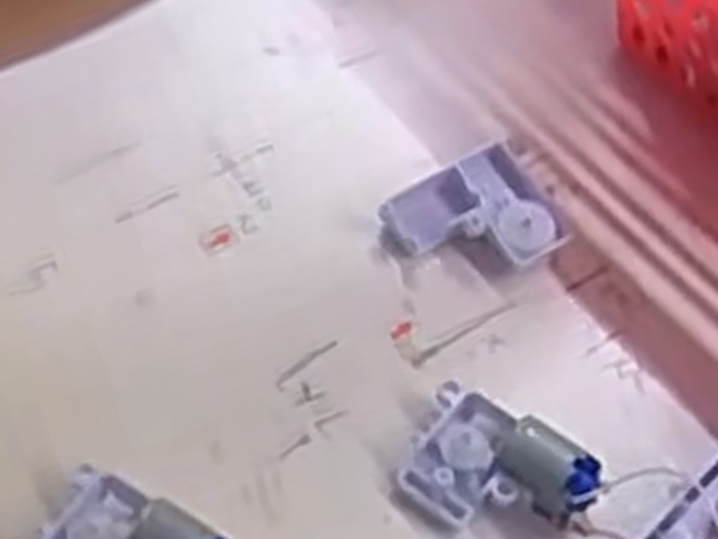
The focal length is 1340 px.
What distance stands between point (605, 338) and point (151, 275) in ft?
0.456

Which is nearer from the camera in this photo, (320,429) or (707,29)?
(320,429)

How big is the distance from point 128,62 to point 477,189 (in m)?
0.127

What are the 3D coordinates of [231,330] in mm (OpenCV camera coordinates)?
(-38, 18, 399)

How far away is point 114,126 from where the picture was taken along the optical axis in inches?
17.15

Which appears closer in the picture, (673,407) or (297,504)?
(297,504)

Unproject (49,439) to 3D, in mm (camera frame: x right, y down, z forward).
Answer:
(-85, 47, 366)

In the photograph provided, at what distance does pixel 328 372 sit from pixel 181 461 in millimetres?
53

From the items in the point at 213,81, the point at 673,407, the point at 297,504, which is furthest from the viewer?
the point at 213,81

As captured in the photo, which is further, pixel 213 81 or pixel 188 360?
pixel 213 81

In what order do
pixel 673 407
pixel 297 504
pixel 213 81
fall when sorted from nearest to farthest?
1. pixel 297 504
2. pixel 673 407
3. pixel 213 81

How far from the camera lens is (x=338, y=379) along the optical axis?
39.3 cm

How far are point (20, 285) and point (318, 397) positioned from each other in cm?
9.6

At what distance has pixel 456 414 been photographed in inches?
14.83

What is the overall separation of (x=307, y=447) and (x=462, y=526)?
0.158ft

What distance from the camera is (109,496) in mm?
347

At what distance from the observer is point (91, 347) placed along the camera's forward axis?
387mm

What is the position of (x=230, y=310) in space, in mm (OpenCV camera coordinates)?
(-39, 12, 404)

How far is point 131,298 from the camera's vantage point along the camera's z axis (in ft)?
1.313

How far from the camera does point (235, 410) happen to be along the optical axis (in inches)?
14.97

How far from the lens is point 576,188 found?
1.461 ft

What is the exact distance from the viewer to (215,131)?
0.443 m

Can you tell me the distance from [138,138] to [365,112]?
0.260 feet
